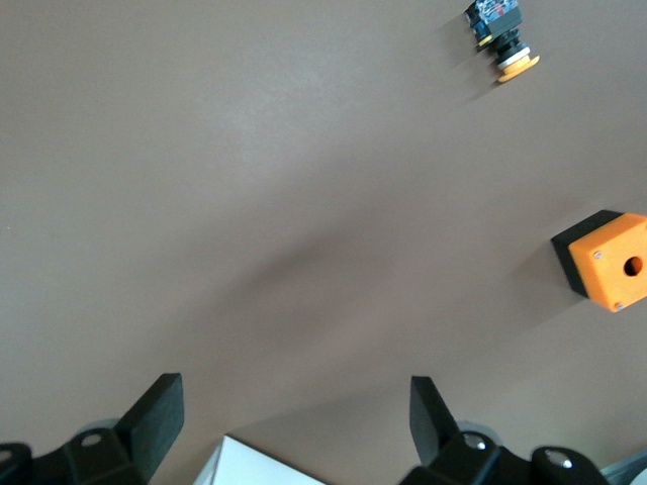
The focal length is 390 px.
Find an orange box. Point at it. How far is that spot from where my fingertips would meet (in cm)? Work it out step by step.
Where the fingertips would meet: pixel (300, 386), depth ≈ 16.4 cm
Orange box: pixel (607, 261), depth ≈ 39.3 cm
Forward = object depth - fingertip depth = 39.3 - 16.4 = 22.9 cm
Right of the fingertips ≈ 29.6 cm
Down from the fingertips ≈ -4.2 cm
Total distance = √(forward² + right² + down²) = √(22.9² + 29.6² + (-4.2)²) = 37.7 cm
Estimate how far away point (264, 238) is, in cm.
42.6
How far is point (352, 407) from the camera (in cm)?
48.5
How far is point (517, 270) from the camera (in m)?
0.46
